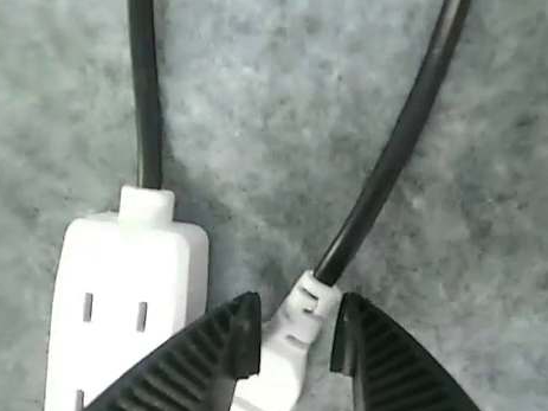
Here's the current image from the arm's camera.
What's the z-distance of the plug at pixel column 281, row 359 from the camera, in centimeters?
Roughly 13.0 cm
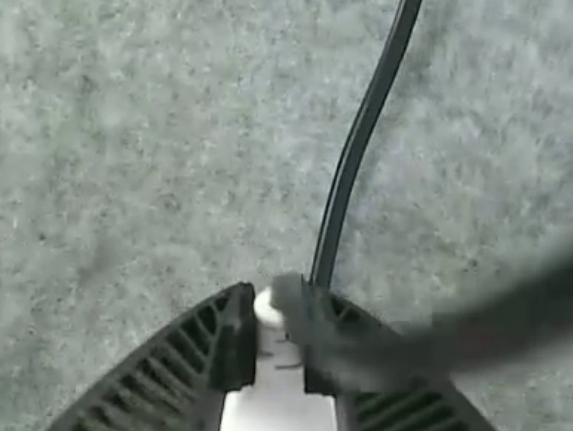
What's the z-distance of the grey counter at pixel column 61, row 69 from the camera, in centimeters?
Roughly 19.0 cm
